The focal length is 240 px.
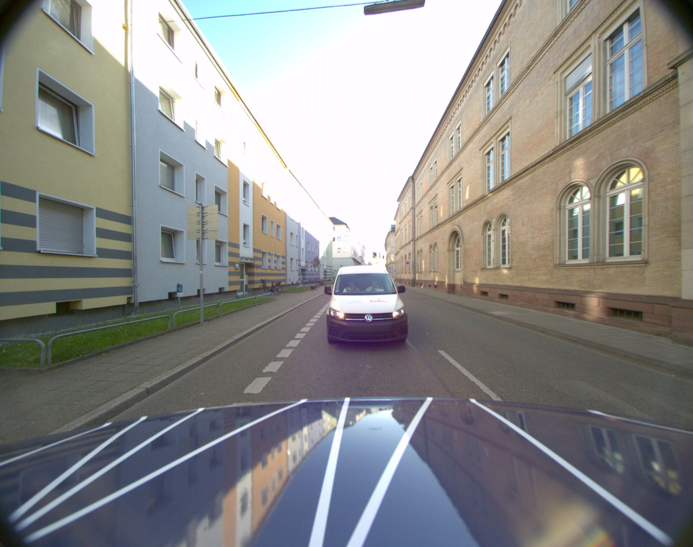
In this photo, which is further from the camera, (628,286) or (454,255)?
(454,255)

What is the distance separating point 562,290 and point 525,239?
2.83 metres

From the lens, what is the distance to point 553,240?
350 inches

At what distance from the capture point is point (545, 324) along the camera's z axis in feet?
25.4

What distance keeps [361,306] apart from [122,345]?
512 cm

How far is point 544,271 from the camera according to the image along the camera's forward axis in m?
9.34

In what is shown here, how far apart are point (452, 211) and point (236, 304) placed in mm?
16837

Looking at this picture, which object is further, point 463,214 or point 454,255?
point 454,255

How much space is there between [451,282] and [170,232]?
1814cm

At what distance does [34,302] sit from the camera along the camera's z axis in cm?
538

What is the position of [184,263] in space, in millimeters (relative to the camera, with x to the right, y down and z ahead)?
(-6857, -524, 10228)

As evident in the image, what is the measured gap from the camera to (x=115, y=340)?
5.31m

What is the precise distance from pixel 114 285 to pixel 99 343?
3049mm

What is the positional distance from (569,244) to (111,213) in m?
14.8

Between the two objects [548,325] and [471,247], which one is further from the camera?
[471,247]

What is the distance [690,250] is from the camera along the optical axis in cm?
489

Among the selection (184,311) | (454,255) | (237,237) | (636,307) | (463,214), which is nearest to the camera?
(636,307)

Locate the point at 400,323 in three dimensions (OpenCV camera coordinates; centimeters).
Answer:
(112, 99, 514)

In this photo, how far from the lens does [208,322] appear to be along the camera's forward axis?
7729mm

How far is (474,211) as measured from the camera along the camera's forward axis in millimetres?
15055

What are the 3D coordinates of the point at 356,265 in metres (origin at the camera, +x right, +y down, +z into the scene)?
(2.66, -3.41, 75.74)

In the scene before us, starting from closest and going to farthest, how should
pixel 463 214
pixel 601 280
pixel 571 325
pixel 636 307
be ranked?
pixel 636 307 → pixel 601 280 → pixel 571 325 → pixel 463 214

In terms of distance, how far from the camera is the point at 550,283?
9064mm
